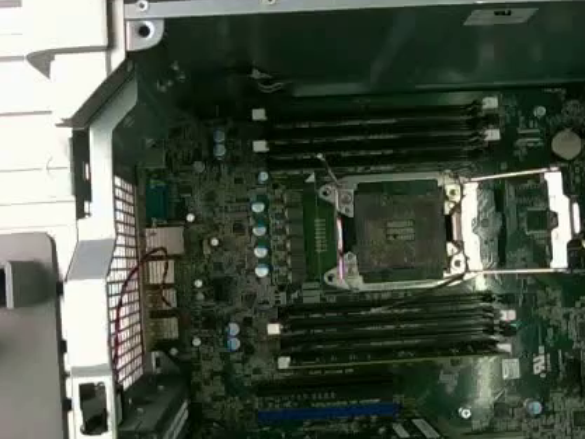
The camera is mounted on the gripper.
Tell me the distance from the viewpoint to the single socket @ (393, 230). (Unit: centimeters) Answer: I'd say 36.4 cm.
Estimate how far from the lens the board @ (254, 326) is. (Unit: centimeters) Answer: It's roughly 35.7 cm from the lens.
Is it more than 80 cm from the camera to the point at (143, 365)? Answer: No
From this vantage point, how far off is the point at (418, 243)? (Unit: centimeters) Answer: Estimated at 36.4 cm.
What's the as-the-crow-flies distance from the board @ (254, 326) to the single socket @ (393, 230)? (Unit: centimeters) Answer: My estimate is 10.9 cm.
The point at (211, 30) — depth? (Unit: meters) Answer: 0.237 m.
